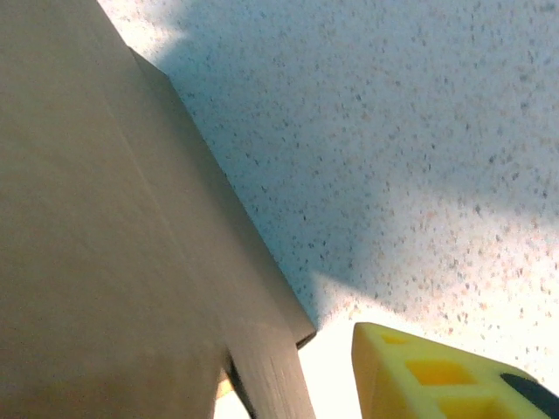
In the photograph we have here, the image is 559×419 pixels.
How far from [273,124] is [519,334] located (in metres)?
0.217

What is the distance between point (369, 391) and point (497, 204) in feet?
0.570

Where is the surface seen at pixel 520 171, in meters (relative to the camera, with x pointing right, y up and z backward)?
(0.142, 0.025, -0.201)

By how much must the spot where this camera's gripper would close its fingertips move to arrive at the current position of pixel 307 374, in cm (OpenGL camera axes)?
(1.8, -8.0, -14.7)

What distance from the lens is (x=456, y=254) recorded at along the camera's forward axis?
0.210 meters

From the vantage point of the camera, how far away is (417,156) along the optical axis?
22.7 cm

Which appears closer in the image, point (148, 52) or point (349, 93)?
point (349, 93)

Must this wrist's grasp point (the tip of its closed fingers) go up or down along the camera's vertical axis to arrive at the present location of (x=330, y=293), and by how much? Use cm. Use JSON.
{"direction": "down", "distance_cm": 2.2}

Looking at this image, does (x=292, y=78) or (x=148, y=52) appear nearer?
(x=292, y=78)

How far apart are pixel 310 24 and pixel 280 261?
0.191 m

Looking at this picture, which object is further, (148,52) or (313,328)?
(148,52)

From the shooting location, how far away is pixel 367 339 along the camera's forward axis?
0.258 ft

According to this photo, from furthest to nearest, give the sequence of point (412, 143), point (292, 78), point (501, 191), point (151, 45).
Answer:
point (151, 45)
point (292, 78)
point (412, 143)
point (501, 191)

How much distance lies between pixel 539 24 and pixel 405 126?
9.4cm

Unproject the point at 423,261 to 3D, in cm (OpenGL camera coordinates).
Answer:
(9.1, -3.1, -21.7)

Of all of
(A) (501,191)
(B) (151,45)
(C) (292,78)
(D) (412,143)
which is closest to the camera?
(A) (501,191)

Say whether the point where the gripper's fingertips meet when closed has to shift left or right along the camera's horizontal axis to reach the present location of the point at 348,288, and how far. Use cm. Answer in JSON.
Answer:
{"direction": "right", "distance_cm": 4.5}

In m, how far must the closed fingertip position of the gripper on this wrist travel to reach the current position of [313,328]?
0.153

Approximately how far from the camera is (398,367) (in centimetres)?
6.6

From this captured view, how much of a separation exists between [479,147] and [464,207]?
0.038 metres

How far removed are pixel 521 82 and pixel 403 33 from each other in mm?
84

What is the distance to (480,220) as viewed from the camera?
20.6 cm

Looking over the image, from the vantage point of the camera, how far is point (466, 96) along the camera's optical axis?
8.59 inches

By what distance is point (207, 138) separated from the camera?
30.5 cm

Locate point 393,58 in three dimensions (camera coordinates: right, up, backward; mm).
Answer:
(80, 110, -241)

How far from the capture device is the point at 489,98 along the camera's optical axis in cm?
21.2

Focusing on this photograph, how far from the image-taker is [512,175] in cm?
20.2
